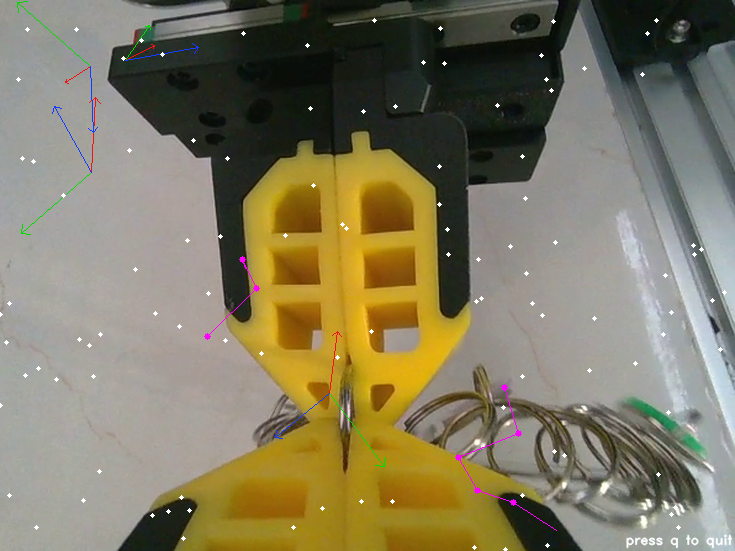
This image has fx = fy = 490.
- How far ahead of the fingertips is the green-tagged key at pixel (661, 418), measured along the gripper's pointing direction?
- 11.2 centimeters
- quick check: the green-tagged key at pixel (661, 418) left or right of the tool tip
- right
